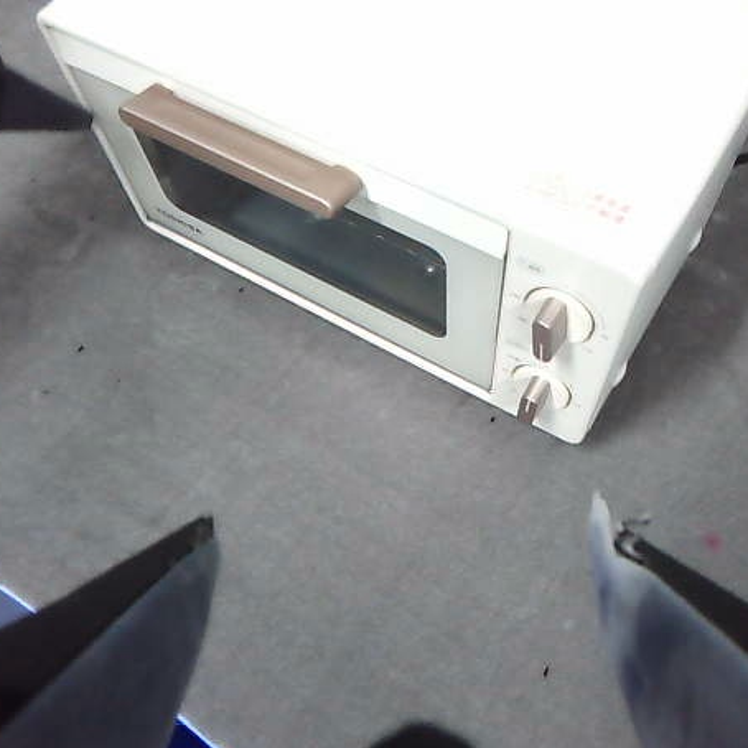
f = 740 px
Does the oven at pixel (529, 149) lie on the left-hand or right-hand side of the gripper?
Right!
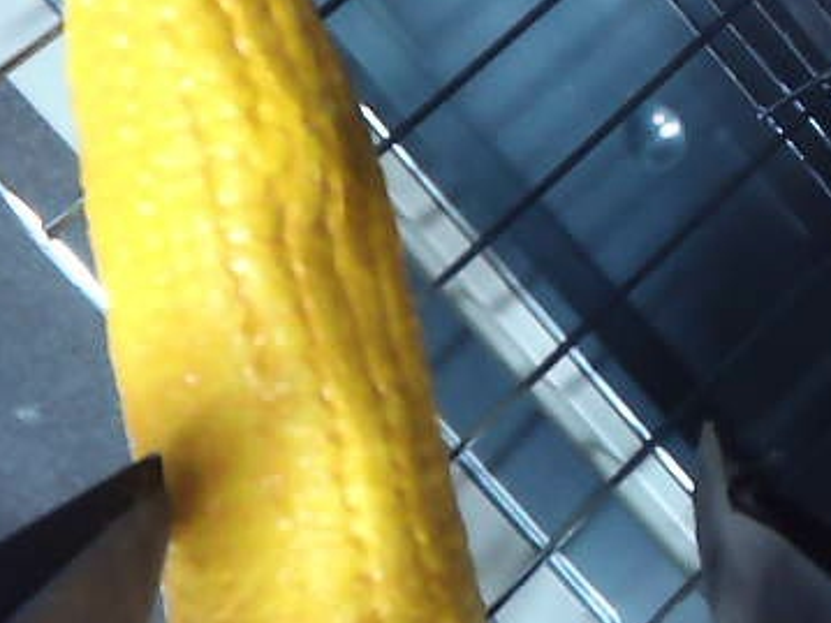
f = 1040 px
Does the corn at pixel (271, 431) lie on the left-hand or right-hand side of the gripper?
Left!
